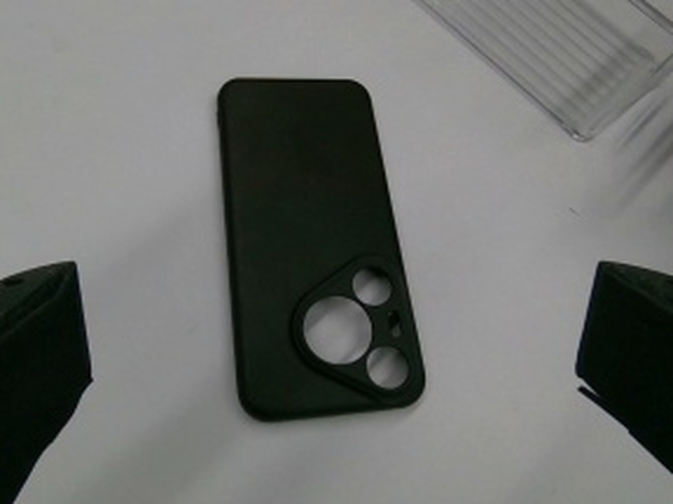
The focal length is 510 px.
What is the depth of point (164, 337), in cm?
21.0
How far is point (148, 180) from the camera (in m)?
0.234
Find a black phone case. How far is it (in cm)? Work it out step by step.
Position in the image: (309, 220)
Opposite edges: (230, 251), (395, 239)
Size in pixels = sqrt((395 - 230)^2 + (251 - 239)^2) = 165 px
Physical size ≈ 7.5 cm
Distance from the camera = focal length * physical size / size in pixels = 510 * 7.5 / 165 = 23.2 cm
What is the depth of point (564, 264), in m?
0.252
